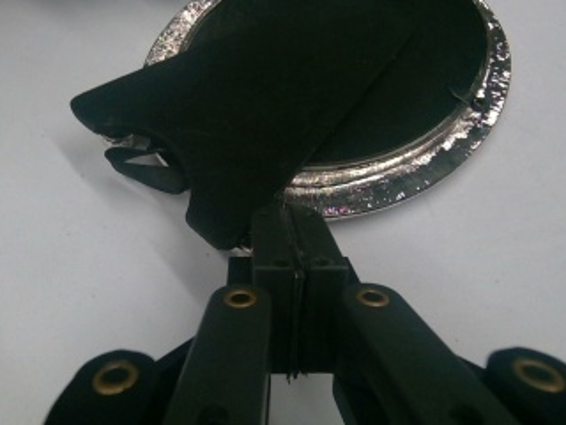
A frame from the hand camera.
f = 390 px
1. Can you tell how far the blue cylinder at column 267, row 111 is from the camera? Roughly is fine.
I can't answer that: there isn't a blue cylinder in the photo.
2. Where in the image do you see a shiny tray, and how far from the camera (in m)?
column 485, row 115, 0.14 metres
